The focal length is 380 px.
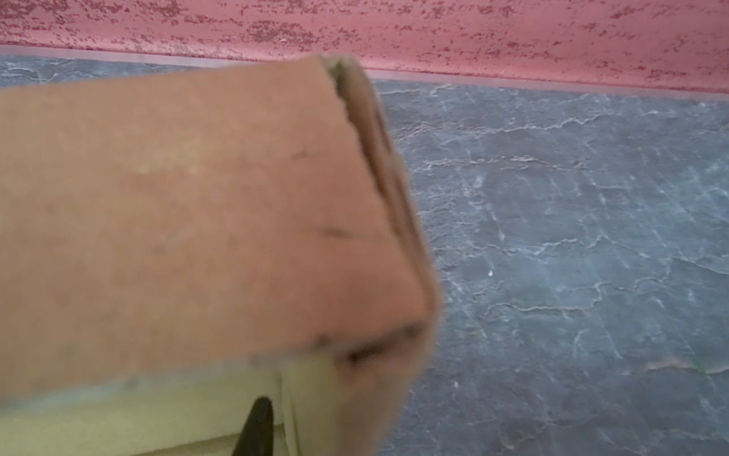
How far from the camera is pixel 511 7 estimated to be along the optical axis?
0.938 ft

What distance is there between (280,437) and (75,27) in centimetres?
32.1

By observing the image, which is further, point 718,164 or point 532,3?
point 718,164

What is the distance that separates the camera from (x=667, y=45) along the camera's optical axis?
13.24 inches

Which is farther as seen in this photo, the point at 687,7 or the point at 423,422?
the point at 687,7

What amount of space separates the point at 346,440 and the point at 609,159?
0.939 feet

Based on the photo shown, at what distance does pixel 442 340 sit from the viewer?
0.690 feet

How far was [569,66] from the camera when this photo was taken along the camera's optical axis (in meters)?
0.343

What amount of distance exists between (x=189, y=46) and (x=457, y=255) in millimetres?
243

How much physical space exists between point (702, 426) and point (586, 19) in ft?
0.799

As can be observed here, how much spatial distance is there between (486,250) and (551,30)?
18.0 cm

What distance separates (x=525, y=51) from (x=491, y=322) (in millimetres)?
213

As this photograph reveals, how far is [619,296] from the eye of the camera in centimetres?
24.6

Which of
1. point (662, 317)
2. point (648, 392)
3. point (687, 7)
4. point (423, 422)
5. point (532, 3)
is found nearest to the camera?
point (423, 422)

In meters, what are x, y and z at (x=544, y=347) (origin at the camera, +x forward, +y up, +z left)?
(0.222, -0.056, -0.088)

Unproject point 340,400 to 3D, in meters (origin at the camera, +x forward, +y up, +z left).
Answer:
(0.078, -0.031, 0.005)

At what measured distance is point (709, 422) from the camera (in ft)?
0.737

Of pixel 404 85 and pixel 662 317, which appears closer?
pixel 662 317

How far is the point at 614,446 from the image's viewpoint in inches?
8.18

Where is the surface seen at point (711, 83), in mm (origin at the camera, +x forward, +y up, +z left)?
(368, 113, -278)

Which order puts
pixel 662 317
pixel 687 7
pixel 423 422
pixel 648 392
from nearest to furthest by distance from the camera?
pixel 423 422 < pixel 648 392 < pixel 662 317 < pixel 687 7

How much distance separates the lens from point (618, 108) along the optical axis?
1.057 feet

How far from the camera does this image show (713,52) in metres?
0.349
